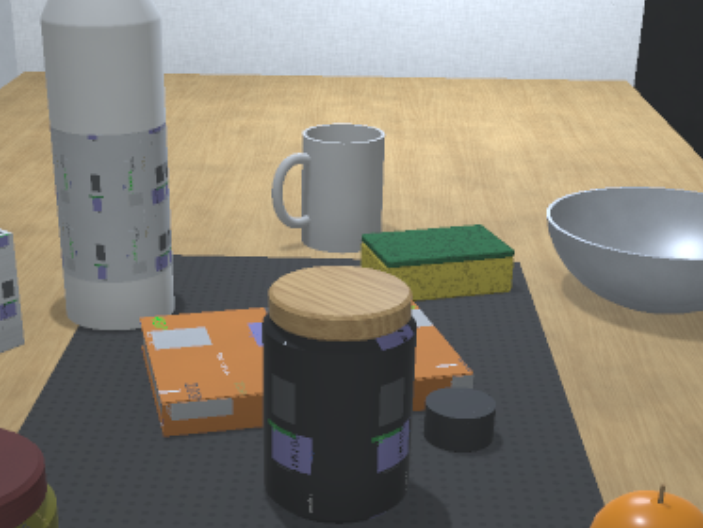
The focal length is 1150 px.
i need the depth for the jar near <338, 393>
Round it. 24 inches
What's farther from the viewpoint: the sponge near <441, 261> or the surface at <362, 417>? the sponge near <441, 261>
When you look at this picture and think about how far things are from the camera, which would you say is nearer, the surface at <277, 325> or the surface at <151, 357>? the surface at <277, 325>
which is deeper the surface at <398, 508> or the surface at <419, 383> the surface at <419, 383>
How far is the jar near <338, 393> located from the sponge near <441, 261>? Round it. 14 inches
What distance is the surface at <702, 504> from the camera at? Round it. 27 inches
